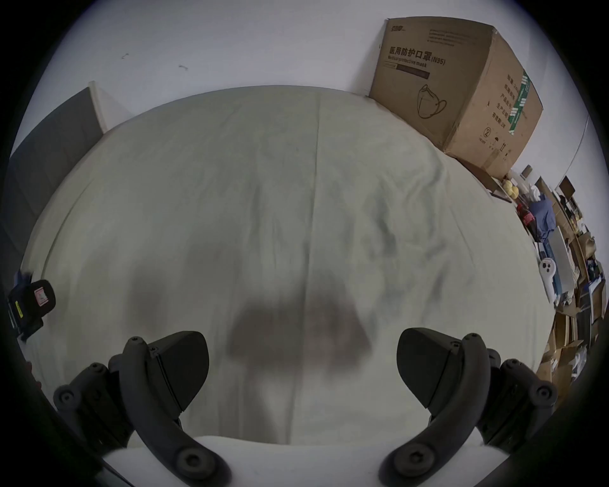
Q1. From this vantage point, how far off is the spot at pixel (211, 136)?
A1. 25.5 cm.

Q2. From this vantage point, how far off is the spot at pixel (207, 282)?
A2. 12.6 cm.

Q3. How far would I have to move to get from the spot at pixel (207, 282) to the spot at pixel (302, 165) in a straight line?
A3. 17.6 cm.

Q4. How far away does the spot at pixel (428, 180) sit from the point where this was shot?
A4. 25.0 cm.

